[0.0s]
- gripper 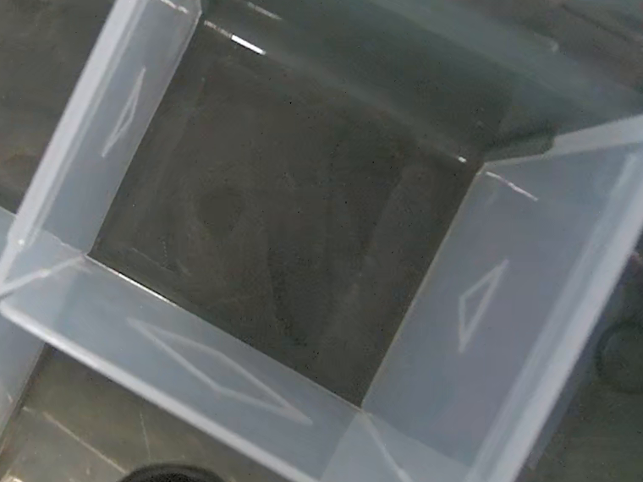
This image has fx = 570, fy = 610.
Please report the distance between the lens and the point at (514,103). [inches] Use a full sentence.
The point at (514,103) has a depth from the camera of 4.2 inches.
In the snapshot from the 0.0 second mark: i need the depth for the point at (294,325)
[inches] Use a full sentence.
Looking through the camera, the point at (294,325) is about 5.4 inches away.
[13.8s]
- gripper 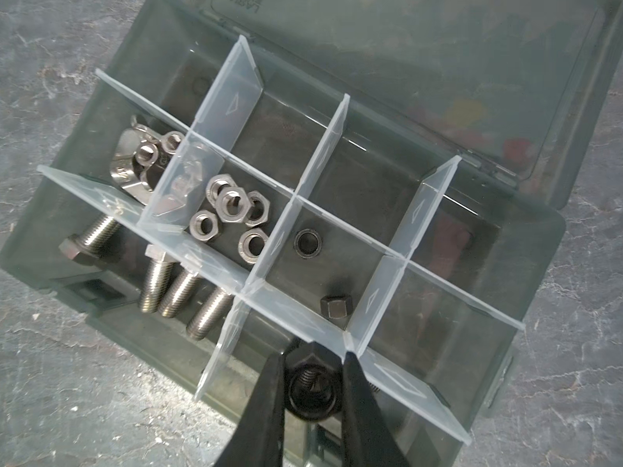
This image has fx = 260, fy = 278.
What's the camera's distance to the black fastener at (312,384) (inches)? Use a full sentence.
As far as I can tell, the black fastener at (312,384) is 3.5 inches from the camera.
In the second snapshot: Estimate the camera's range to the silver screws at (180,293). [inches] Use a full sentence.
The camera is separated from the silver screws at (180,293) by 7.6 inches.
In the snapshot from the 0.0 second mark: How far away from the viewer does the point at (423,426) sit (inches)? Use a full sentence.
The distance between the lens and the point at (423,426) is 4.3 inches.
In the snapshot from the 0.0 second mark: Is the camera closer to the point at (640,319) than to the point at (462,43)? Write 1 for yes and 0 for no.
0
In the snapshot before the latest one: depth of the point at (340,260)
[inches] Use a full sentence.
The picture puts the point at (340,260) at a depth of 5.4 inches.
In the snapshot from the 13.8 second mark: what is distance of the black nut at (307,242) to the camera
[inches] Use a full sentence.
The black nut at (307,242) lies at roughly 7.9 inches from the camera.
